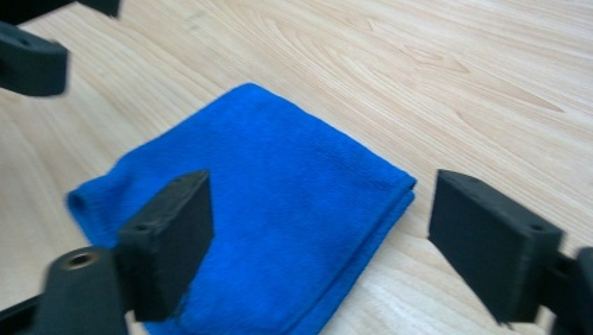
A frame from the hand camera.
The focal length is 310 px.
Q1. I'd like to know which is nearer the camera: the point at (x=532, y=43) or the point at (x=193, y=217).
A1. The point at (x=193, y=217).

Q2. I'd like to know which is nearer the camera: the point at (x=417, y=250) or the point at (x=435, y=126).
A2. The point at (x=417, y=250).

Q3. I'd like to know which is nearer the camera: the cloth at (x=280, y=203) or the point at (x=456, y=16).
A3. The cloth at (x=280, y=203).

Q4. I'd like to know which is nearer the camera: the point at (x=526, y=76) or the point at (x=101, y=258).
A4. The point at (x=101, y=258).

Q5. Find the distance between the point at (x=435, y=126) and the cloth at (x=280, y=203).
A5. 131 mm.

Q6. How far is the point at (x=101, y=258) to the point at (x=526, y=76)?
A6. 310 mm.

